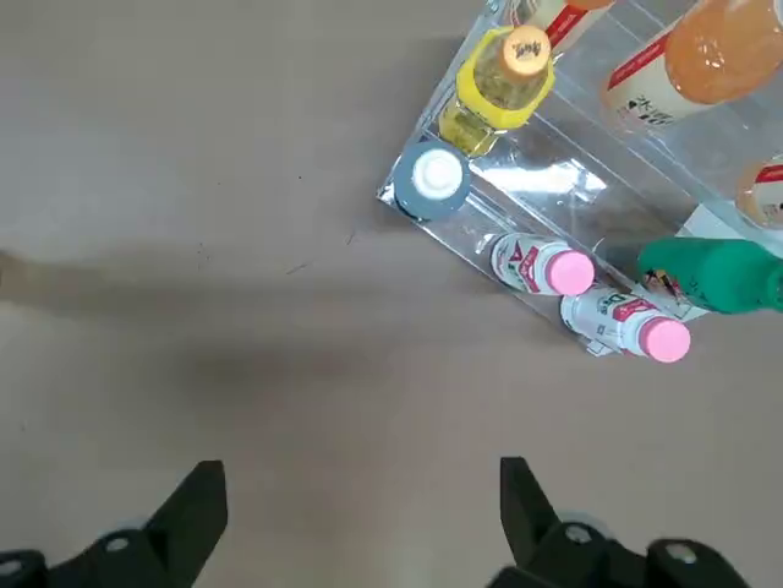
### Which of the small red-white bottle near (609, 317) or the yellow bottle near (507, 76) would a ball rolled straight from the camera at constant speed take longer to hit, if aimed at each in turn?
The small red-white bottle

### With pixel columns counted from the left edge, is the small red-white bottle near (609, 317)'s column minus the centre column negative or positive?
Positive

